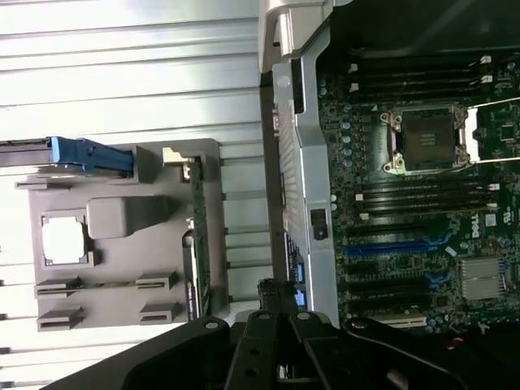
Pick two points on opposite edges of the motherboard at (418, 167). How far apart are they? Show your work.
True size ≈ 30.3 cm
Edge pixels: (418, 56), (419, 329)
Apparent size = √((419 − 418)² + (329 − 56)²) = 273 px
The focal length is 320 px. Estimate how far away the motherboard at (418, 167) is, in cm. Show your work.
Depth = focal length × true size / apparent size = 320 × 30.3 / 273 = 35.5 cm
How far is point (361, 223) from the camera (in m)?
0.353
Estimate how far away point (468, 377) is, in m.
0.075
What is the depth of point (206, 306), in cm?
32.6
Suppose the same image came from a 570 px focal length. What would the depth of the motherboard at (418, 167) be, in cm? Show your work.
Depth = focal length × true size / apparent size = 570 × 30.3 / 273 = 63.3 cm
